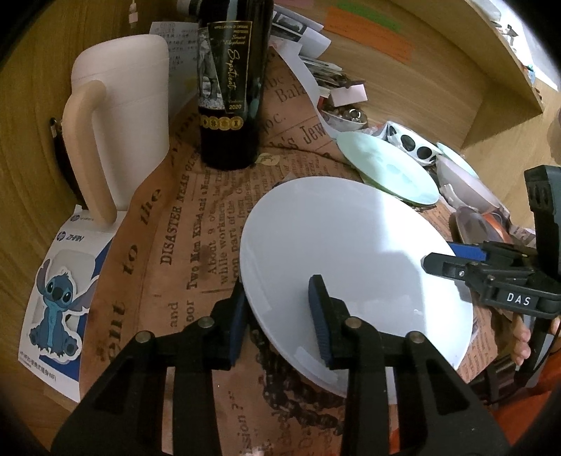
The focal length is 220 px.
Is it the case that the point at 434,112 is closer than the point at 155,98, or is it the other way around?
the point at 155,98

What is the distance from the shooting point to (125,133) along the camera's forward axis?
109 mm

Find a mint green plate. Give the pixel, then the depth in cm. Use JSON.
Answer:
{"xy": [386, 168], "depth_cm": 30.4}

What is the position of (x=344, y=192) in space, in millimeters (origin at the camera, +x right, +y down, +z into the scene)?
(60, -32, 195)

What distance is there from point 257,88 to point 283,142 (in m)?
0.09

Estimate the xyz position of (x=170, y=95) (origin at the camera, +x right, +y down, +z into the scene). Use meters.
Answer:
(-0.133, -0.160, 0.202)

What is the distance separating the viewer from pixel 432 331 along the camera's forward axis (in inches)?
4.44

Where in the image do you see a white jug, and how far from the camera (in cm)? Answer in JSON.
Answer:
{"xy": [130, 105], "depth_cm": 10.0}

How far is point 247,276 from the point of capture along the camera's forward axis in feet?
0.36

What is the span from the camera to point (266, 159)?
0.24 m

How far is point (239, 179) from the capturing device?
0.722 feet

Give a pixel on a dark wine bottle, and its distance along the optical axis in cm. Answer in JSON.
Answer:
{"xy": [230, 88], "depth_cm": 16.4}

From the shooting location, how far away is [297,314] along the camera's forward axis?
0.11 metres

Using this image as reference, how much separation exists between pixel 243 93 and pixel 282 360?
0.696 ft

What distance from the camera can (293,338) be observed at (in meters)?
0.09

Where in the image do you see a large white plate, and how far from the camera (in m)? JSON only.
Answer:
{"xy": [351, 253], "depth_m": 0.162}

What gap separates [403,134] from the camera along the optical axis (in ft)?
1.12

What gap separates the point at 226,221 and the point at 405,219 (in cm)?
16.9

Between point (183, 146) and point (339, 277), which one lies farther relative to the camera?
point (183, 146)

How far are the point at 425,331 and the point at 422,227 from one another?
0.357ft

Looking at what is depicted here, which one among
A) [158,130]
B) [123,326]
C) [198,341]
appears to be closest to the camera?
[198,341]
